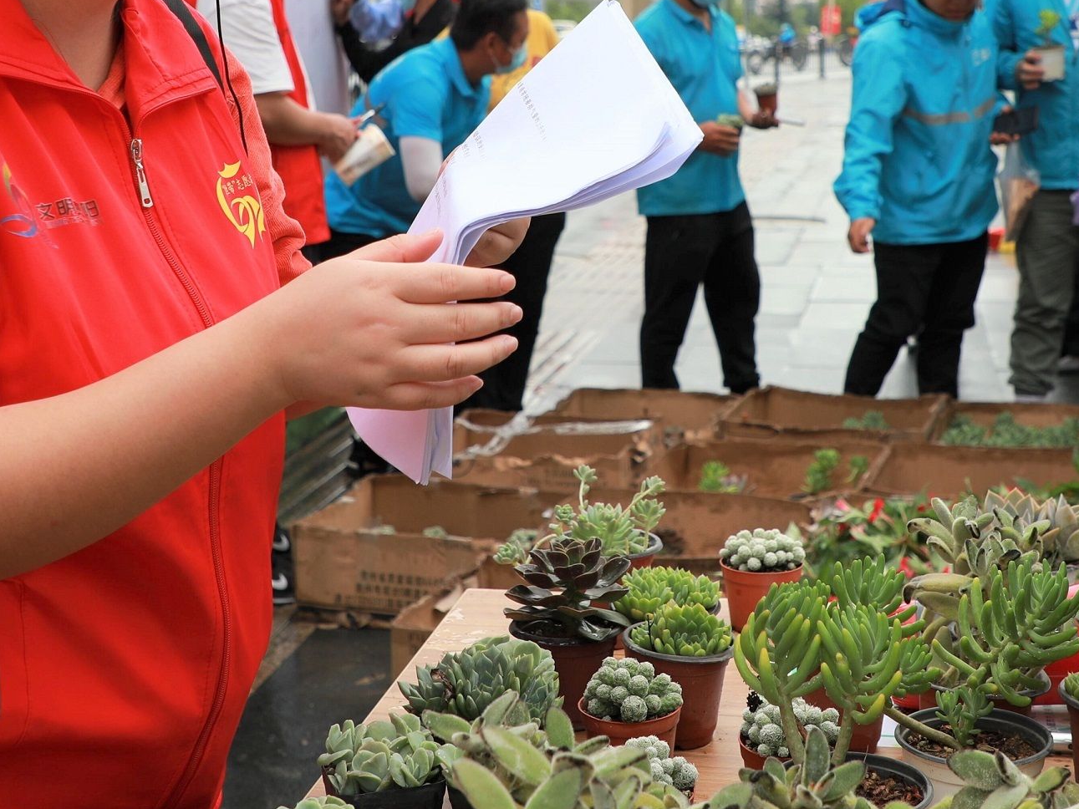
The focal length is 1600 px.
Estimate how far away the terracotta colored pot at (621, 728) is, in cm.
181.3
